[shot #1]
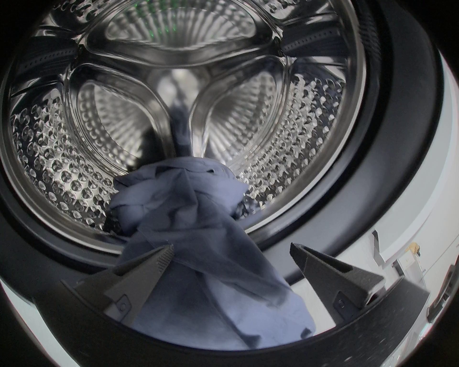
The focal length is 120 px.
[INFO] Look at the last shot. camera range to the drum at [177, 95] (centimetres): 19
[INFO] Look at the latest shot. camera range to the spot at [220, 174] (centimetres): 23
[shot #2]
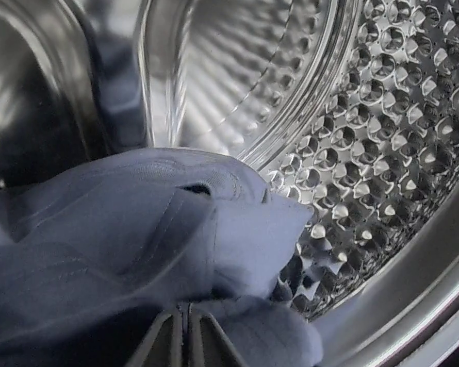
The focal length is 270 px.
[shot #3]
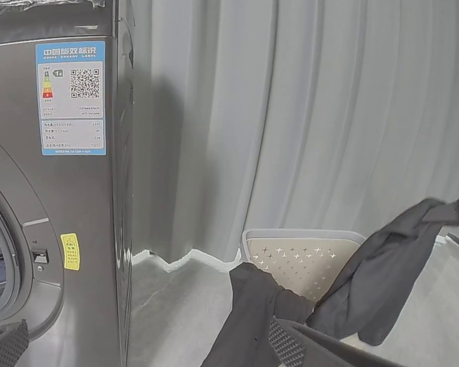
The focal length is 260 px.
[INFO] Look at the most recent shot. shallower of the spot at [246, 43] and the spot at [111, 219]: spot at [111, 219]
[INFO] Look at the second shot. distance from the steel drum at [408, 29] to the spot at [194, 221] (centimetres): 25
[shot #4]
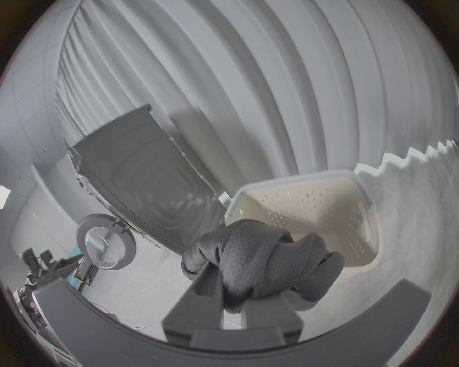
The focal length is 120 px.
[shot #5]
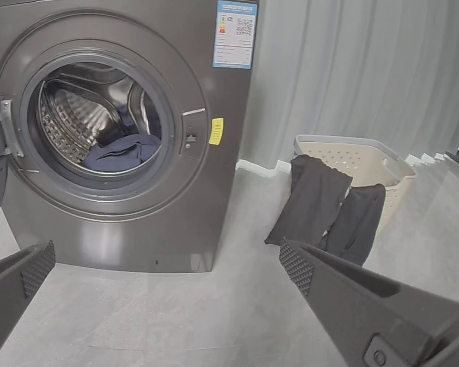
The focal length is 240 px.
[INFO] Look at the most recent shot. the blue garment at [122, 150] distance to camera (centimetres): 59
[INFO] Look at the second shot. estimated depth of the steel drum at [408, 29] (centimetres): 20
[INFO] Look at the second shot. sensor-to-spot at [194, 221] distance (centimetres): 11
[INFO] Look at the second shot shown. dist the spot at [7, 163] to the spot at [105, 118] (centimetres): 12
